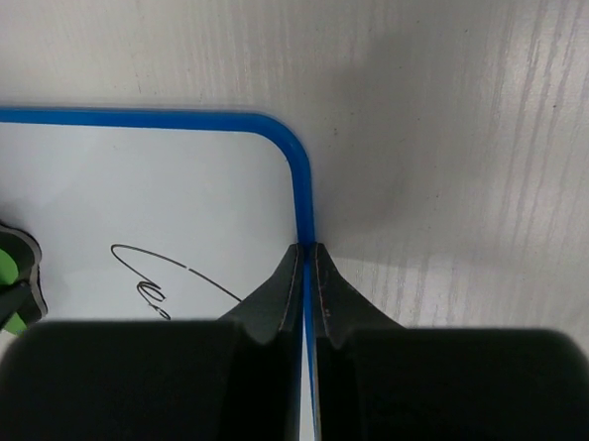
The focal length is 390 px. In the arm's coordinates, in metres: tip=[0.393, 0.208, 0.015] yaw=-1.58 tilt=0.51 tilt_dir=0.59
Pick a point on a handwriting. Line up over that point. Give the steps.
Handwriting: pixel (149, 289)
Spot straight below the gripper: (310, 247)
Error right in the picture ≈ -0.086 m
Error up in the picture ≈ -0.041 m
Picture right, in the arm's axes = (cos(yaw), sin(yaw)) = (cos(-1.58), sin(-1.58)) = (-0.009, -1.000)
Picture up, in the arm's axes = (-sin(yaw), cos(yaw)) = (1.000, -0.009)
Move = error right × picture right + error up × picture up = -0.086 × (-0.009, -1.000) + (-0.041) × (1.000, -0.009) = (-0.040, 0.086) m
Goal = tip + move = (0.393, 0.208) + (-0.040, 0.086) = (0.353, 0.294) m
Distance to move = √((-0.040)² + 0.086²) = 0.095 m
Lined up before moving (within 0.02 m)? 0.095 ≥ 0.02, so no
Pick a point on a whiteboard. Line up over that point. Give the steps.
Whiteboard: pixel (156, 223)
Spot straight below the gripper: (310, 247)
Error right in the picture ≈ -0.072 m
Error up in the picture ≈ 0.000 m
Picture right, in the arm's axes = (cos(yaw), sin(yaw)) = (cos(-1.58), sin(-1.58)) = (-0.009, -1.000)
Picture up, in the arm's axes = (-sin(yaw), cos(yaw)) = (1.000, -0.009)
Move = error right × picture right + error up × picture up = -0.072 × (-0.009, -1.000) + 0.000 × (1.000, -0.009) = (0.001, 0.072) m
Goal = tip + move = (0.393, 0.208) + (0.001, 0.072) = (0.394, 0.280) m
Distance to move = √(0.001² + 0.072²) = 0.072 m
Lined up before moving (within 0.02 m)? 0.072 ≥ 0.02, so no
